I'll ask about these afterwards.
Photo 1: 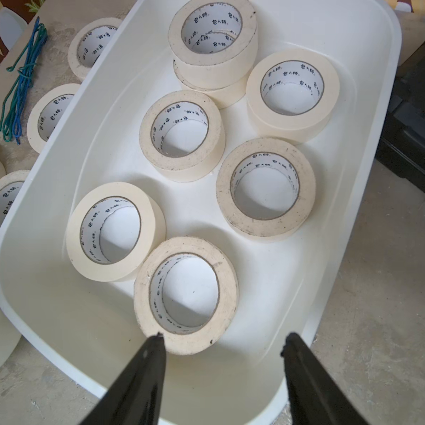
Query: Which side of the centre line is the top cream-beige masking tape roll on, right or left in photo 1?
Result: right
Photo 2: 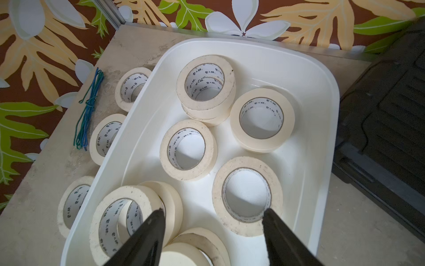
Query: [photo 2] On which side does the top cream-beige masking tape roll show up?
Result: left
